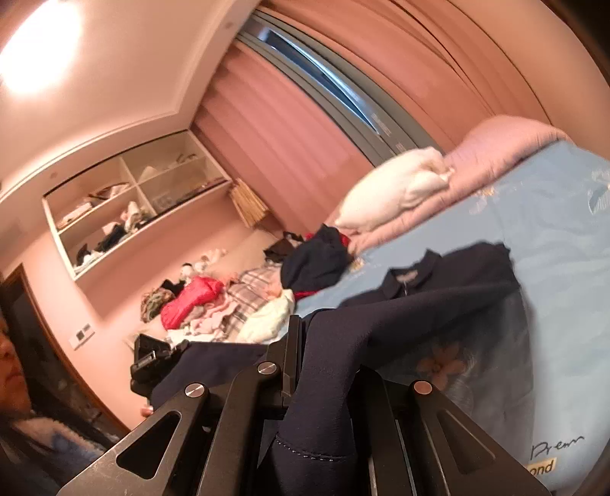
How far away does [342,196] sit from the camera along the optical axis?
1.593 m

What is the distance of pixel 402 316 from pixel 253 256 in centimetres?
170.6

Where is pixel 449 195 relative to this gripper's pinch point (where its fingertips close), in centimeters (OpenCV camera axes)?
(46.4, -25.1, 50.3)

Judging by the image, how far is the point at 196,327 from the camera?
1.062 m

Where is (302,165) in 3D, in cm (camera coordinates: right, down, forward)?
(-1.6, -70.0, 160.8)

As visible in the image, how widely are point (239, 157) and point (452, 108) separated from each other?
1634 mm

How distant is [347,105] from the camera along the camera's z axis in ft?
4.025

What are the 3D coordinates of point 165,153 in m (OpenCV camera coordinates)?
(-1.198, -0.936, 1.611)

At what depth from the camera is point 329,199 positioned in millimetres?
1657

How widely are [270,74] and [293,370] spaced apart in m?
1.820

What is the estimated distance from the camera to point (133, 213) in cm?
124.6

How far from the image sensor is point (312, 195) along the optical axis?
1705mm

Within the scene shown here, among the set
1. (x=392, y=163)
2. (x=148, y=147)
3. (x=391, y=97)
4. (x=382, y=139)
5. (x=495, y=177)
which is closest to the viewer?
(x=495, y=177)

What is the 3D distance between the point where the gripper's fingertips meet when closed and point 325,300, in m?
0.734

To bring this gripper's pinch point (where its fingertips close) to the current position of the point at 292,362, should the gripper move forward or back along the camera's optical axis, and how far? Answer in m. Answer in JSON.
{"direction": "back", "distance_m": 0.043}

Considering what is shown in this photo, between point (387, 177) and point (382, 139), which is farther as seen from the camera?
point (382, 139)

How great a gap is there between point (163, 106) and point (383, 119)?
5.169ft

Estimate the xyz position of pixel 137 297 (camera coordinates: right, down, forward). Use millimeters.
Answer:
(-1128, 239, 1278)

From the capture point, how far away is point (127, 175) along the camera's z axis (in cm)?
126.3

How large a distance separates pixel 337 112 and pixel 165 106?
1288mm

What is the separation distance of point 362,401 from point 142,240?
1711mm

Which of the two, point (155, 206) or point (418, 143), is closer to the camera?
point (418, 143)

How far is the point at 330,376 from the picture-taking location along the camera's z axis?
73 millimetres

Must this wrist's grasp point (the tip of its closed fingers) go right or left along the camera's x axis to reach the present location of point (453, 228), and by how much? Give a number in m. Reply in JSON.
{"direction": "right", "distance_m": 0.407}

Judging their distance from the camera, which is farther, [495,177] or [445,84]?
[445,84]

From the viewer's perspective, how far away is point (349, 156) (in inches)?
55.60

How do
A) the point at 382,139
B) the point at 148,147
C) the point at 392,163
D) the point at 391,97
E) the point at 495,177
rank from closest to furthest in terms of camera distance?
the point at 495,177
the point at 392,163
the point at 391,97
the point at 382,139
the point at 148,147
